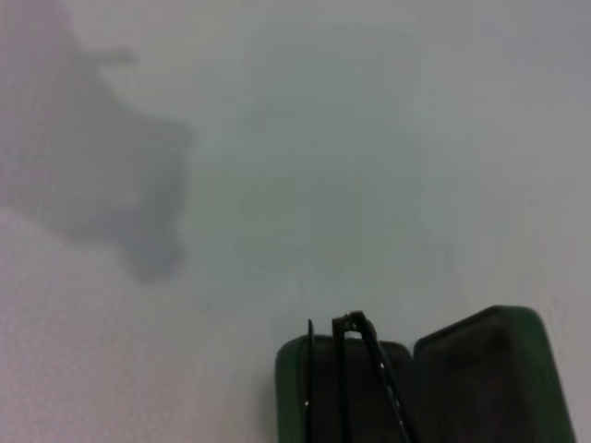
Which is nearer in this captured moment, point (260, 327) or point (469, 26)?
point (260, 327)

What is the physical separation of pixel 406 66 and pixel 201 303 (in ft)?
0.630

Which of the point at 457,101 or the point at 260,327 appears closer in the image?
the point at 260,327

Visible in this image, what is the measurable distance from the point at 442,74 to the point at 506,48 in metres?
0.063

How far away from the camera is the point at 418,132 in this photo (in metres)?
0.313

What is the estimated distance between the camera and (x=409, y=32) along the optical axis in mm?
342

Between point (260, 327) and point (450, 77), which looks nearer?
point (260, 327)

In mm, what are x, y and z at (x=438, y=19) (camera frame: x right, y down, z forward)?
(86, -128, 356)

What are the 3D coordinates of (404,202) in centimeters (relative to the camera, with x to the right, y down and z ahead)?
(5.3, -1.1, 28.9)

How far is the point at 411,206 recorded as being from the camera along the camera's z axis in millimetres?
290

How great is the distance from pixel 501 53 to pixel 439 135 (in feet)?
0.310

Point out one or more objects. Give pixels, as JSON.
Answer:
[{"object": "case", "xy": [479, 370]}]

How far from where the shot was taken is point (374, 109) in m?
0.308

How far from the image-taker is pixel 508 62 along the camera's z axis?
367mm

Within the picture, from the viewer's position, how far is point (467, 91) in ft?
1.123

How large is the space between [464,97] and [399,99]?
0.047m

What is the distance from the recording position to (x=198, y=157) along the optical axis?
252 millimetres

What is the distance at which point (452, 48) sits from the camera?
1.157 ft
